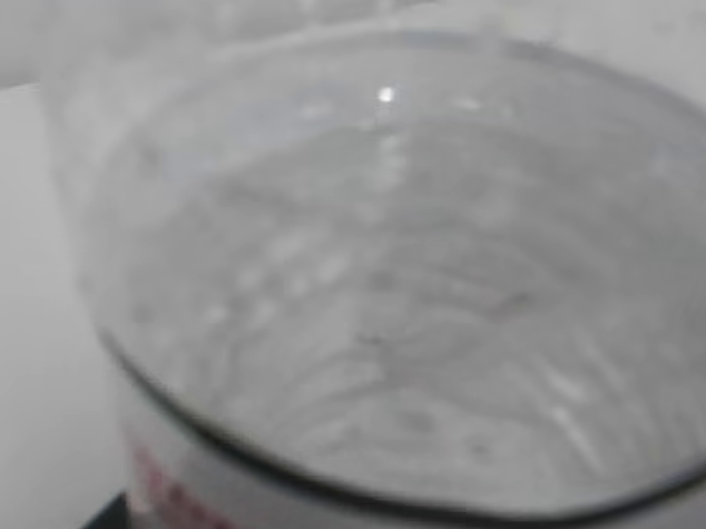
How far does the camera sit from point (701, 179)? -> 32.8 cm
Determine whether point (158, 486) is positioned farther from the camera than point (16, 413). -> no
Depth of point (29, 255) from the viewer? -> 27.5 cm
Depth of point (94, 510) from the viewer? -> 20.1 cm
